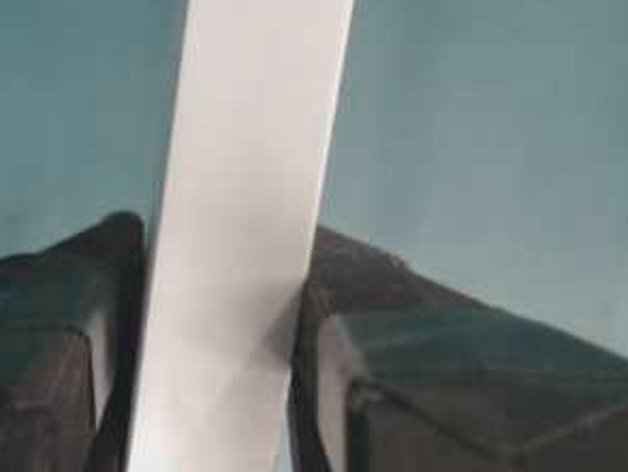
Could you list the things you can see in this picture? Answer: I can see two dark gripper fingers, a long pale strip and a plain blue-green background.
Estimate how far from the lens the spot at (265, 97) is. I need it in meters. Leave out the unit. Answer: 0.122
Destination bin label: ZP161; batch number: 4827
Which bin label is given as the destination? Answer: The destination bin label is ZP161.
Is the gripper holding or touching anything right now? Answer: Yes, it appears to be holding a long, flat, pale strip between its two dark fingers.
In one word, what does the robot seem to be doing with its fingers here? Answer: Gripping
